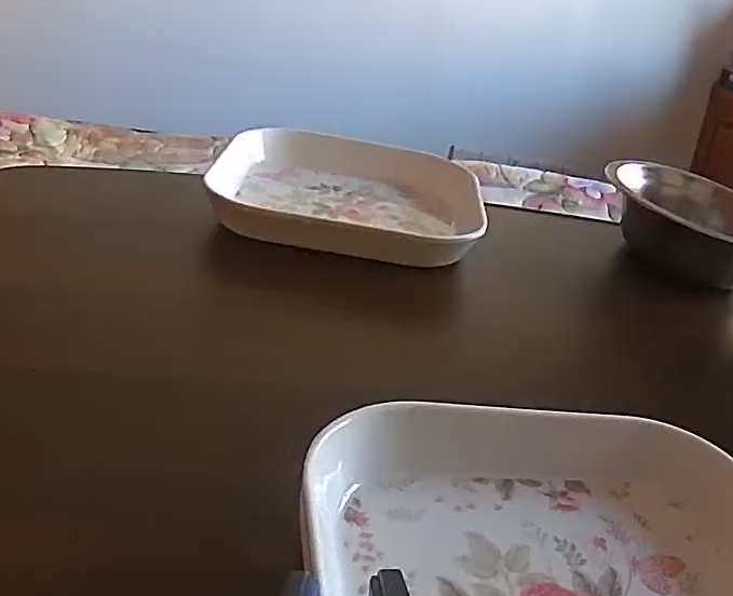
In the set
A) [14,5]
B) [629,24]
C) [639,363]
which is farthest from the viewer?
[629,24]

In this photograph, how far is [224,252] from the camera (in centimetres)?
37.8

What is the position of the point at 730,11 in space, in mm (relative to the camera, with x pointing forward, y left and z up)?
(2107, -1064, 879)

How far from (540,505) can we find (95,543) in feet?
0.406

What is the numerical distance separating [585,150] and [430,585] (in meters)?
2.235

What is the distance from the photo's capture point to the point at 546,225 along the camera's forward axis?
48.9 cm

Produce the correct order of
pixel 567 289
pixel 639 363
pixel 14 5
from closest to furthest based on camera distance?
pixel 639 363, pixel 567 289, pixel 14 5

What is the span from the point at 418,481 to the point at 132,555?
0.081 meters

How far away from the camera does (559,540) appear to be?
0.205 metres

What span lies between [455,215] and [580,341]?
12.7 cm

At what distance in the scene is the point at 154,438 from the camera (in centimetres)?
24.9

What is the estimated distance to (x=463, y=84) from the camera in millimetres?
2151

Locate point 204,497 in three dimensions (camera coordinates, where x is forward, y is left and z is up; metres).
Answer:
(0.228, 0.048, -0.058)

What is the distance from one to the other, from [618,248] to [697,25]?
199.1 cm

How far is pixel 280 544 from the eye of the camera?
217 mm

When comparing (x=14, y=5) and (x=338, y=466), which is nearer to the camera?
(x=338, y=466)

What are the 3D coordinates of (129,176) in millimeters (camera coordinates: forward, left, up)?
(450, 136, 73)

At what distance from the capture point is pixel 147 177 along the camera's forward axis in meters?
0.454

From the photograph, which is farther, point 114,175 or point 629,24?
point 629,24

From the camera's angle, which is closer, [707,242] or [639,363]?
[639,363]

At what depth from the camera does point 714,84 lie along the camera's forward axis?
220.0 cm

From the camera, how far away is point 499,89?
216.6 cm

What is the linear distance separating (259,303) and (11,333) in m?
0.104
